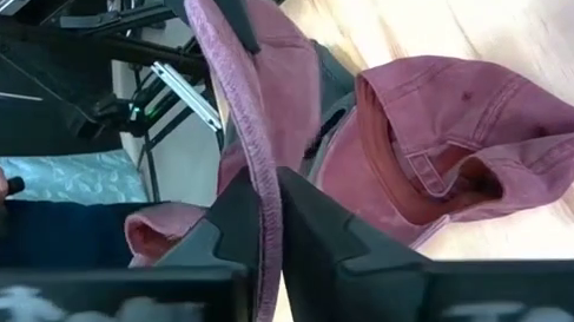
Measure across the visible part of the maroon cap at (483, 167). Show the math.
Physical size ≈ 18.3 cm
Edges: (354, 112), (555, 199)
Size in pixels = √((555 - 354)² + (199 - 112)²) = 219 px
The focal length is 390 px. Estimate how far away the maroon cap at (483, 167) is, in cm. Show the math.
Depth = focal length · physical size / size in pixels = 390 · 18.3 / 219 = 32.6 cm
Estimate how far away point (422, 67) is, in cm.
37.0
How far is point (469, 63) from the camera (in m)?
0.35
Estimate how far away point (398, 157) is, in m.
0.41
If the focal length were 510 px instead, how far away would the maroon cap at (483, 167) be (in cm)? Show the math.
Depth = focal length · physical size / size in pixels = 510 · 18.3 / 219 = 42.6 cm
